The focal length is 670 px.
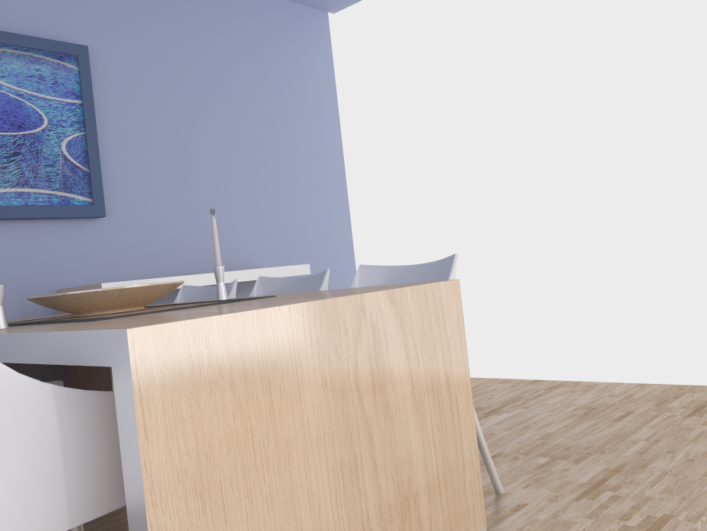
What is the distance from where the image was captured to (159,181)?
388 cm

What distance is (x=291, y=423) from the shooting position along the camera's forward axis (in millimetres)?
1411

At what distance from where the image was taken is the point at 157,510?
1.18 metres

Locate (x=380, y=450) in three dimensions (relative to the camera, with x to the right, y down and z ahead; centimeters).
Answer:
(7, 44, 160)

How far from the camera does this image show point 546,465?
7.94 ft

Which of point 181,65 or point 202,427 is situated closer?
point 202,427

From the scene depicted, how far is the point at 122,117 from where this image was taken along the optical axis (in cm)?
375

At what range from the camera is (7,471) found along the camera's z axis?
45.6 inches

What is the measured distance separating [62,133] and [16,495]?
8.70ft

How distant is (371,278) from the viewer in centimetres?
245

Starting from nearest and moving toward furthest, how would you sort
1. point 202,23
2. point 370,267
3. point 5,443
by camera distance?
point 5,443 → point 370,267 → point 202,23

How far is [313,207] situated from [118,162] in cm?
144

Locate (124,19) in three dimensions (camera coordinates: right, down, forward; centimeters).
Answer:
(-128, -138, 380)

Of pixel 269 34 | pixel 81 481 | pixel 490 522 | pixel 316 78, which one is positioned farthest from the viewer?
pixel 316 78

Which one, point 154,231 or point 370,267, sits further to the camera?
point 154,231

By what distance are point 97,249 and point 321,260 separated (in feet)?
5.32

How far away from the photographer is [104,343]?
122cm

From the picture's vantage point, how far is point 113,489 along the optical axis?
129cm

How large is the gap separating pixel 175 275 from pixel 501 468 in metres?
2.24

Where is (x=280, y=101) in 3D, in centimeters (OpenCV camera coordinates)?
(-50, -111, 460)

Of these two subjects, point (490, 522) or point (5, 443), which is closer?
point (5, 443)

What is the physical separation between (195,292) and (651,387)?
237 centimetres

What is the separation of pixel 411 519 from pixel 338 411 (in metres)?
0.38
